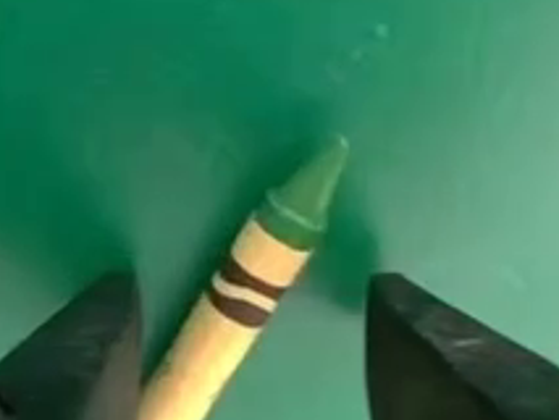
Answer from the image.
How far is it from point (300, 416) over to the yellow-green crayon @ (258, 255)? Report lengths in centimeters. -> about 2.9 cm
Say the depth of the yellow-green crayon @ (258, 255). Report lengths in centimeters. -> about 10.1 cm
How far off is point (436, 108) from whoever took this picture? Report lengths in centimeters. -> about 10.0 cm
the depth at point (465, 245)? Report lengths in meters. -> about 0.109 m
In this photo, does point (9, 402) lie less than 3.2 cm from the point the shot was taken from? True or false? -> false
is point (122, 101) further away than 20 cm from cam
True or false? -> false
